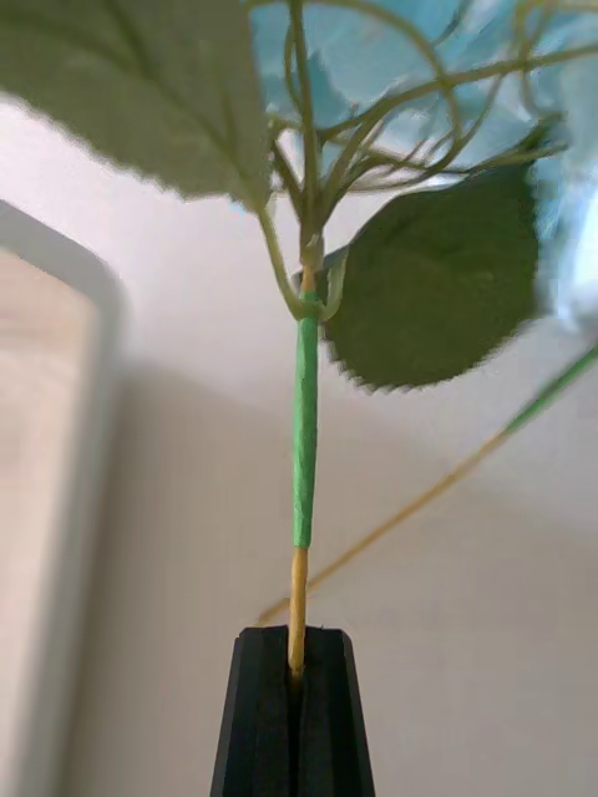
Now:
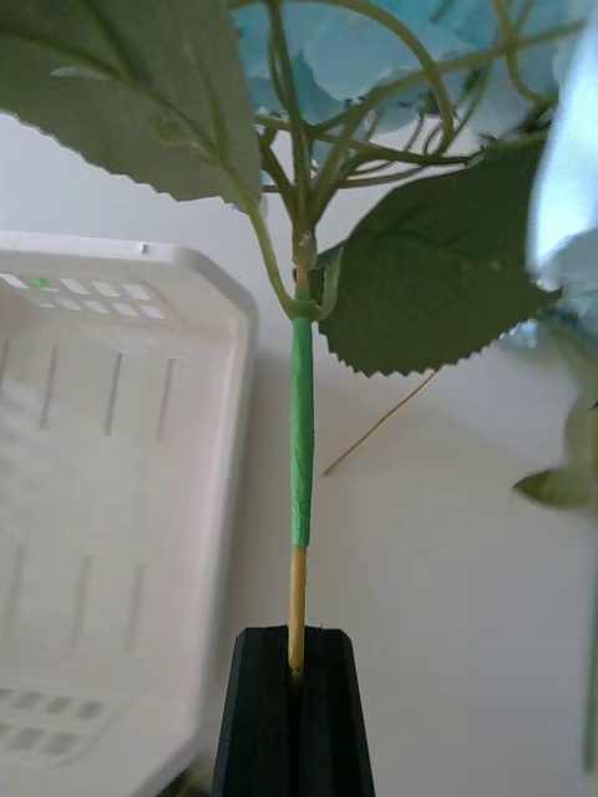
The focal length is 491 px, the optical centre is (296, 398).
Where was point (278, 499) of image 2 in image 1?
[167, 638]
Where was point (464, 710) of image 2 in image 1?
out of view
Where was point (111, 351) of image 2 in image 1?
out of view
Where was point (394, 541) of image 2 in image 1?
[388, 728]
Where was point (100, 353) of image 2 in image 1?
out of view
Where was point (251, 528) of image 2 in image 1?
[117, 693]
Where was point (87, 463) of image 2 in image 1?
out of view
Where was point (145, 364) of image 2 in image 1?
out of view
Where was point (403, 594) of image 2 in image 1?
out of view
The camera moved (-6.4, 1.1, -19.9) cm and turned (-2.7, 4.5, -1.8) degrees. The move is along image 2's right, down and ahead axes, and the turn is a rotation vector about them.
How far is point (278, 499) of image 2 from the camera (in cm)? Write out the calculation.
In image 1: (167, 638)
Lens distortion: small
With the camera's turn undone = (167, 638) rotated by (2.7, -4.5, 1.8) degrees = (121, 611)
Parallax in x = 121 − 278 = -157 px
Pixels from centre = 121 − 296 = -175 px
Depth = (focal length × move right − pixels from centre × move ahead) ÷ parallax = (491 × (-6.4) − (-175) × (-19.9)) ÷ (-157) = (-3142.4 − 3482.5) ÷ (-157) = -6624.9 ÷ (-157) = 42.2 cm
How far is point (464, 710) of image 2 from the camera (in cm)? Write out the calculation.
In image 1: out of view, so can't triangulate
Depth ≈ 39.2 cm
